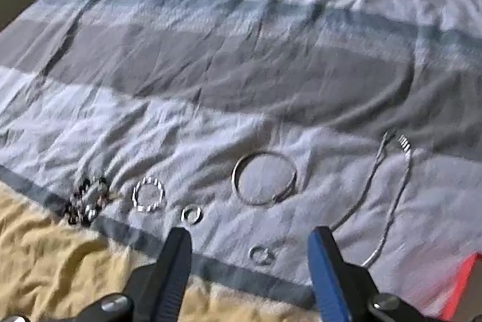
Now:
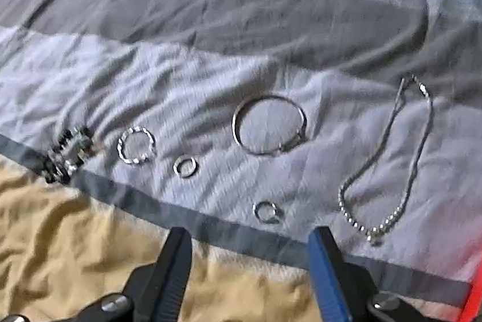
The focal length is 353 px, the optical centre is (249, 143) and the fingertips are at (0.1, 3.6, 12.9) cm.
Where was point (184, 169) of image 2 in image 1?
[190, 217]
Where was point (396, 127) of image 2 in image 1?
[377, 179]
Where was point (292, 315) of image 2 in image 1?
out of view
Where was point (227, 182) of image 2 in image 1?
[227, 229]
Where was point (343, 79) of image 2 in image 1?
[330, 135]
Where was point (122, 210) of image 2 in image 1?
[136, 251]
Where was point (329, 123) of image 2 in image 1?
[317, 176]
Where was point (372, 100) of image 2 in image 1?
[356, 154]
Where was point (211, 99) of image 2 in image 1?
[214, 154]
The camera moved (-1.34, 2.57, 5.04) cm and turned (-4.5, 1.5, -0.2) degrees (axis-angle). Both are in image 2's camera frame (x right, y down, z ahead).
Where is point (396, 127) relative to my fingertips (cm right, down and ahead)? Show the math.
Match in image 1: (377, 179)
Lens distortion: too large to triangulate
Estimated depth ≈ 31.9 cm
Right of the camera ≈ 14.2 cm
Down from the camera ≈ -1.6 cm
Offset = (right, down, depth) - fingertips = (14.2, -1.6, 31.9) - (0.1, 3.6, 12.9) = (14.1, -5.2, 19.0) cm
Is that point where the fingertips would close? no
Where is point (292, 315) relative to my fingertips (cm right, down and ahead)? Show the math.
Match in image 1: out of view, so can't triangulate
Estimated depth ≈ 23.8 cm
Right of the camera ≈ 3.1 cm
Down from the camera ≈ 12.7 cm
Offset = (right, down, depth) - fingertips = (3.1, 12.7, 23.8) - (0.1, 3.6, 12.9) = (3.0, 9.1, 10.9) cm
Is that point where the fingertips would close? no
